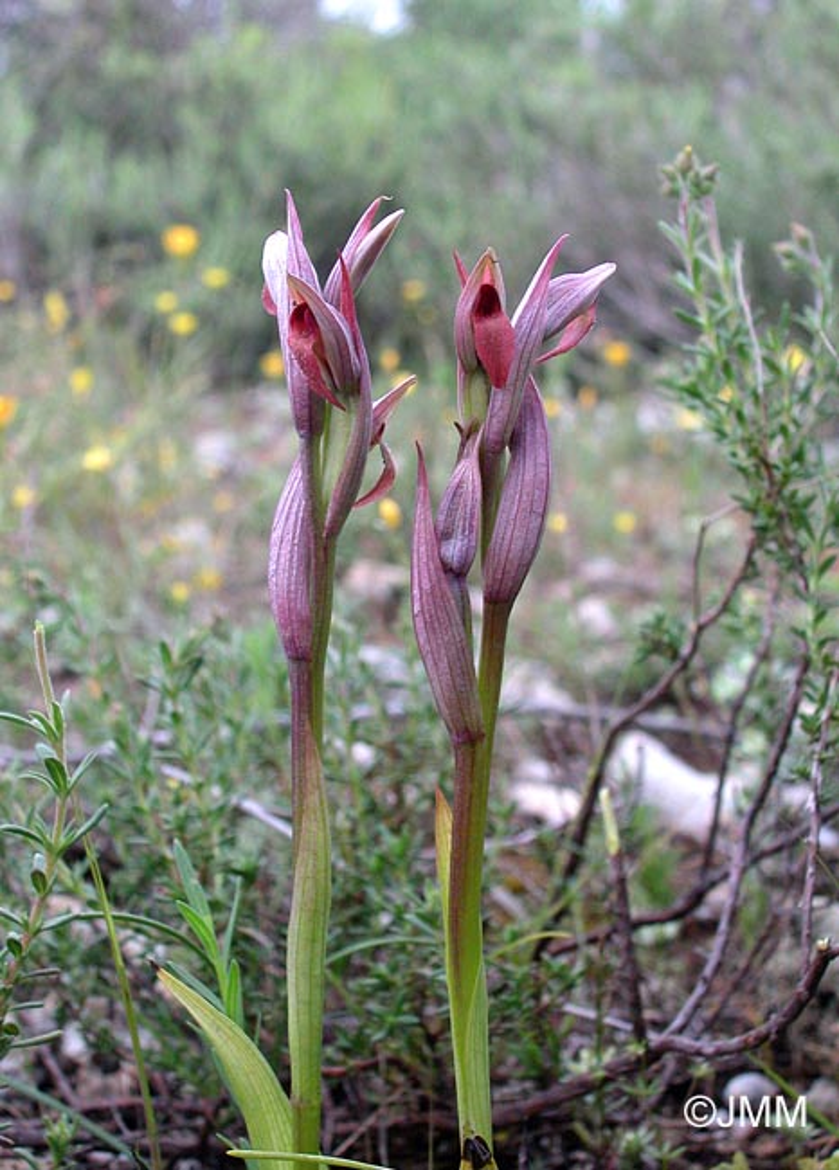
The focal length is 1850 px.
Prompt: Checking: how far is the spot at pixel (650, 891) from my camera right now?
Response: Roughly 68.6 centimetres.

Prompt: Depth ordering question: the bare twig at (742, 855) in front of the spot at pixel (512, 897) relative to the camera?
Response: Yes

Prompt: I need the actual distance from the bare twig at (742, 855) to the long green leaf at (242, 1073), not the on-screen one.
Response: The distance is about 17.5 centimetres.

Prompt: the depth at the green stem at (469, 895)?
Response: 38.1 centimetres from the camera.

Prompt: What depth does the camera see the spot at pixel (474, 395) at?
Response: Roughly 38.4 centimetres from the viewpoint.

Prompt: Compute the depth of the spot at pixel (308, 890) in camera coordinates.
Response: 38.3 centimetres from the camera.

